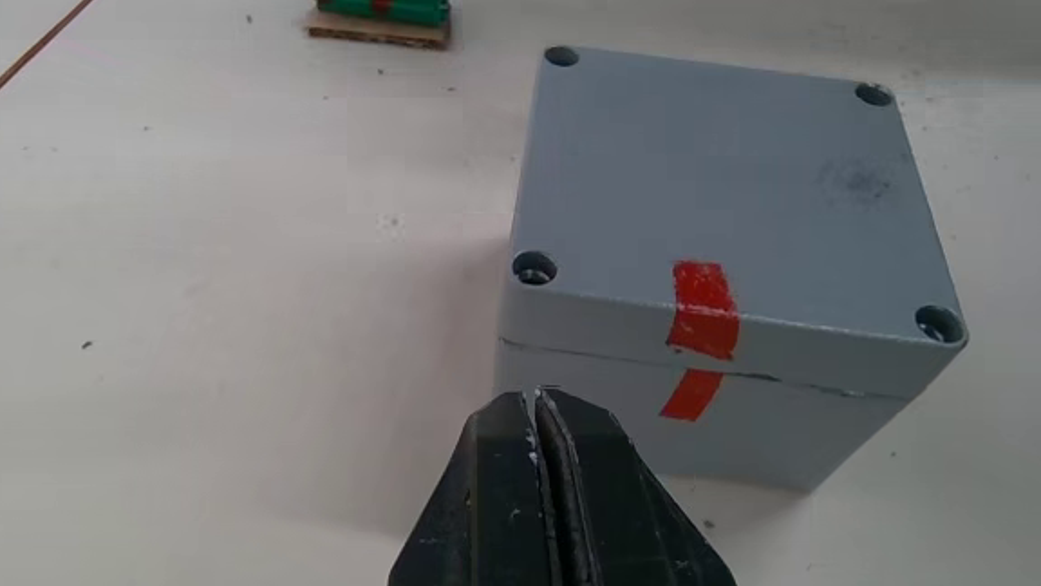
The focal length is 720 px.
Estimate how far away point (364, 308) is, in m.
0.18
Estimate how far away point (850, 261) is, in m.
0.12
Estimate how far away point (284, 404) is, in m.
0.16
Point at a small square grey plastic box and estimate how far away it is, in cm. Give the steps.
Pixel: (729, 277)
Edges: (513, 246), (957, 301)
Size in pixels = √((957 - 513)² + (301 - 246)²) = 447 px
Actual size ≈ 7.5 cm
Depth = focal length × actual size / size in pixels = 720 × 7.5 / 447 = 12.1 cm
